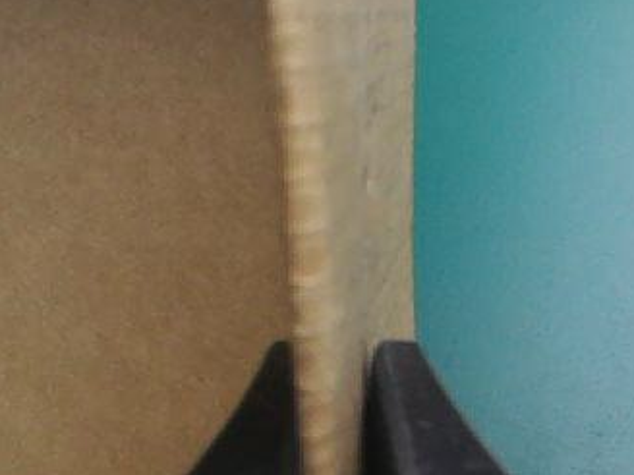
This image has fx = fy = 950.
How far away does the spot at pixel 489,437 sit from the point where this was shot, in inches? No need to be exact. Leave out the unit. 18
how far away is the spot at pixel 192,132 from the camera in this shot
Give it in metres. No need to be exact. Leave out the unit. 0.17
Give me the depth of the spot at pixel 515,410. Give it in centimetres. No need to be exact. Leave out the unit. 47
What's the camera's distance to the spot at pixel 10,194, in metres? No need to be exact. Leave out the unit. 0.18
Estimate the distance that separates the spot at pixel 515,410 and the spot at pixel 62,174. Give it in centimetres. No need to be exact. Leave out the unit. 34
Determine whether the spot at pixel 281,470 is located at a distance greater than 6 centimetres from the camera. yes
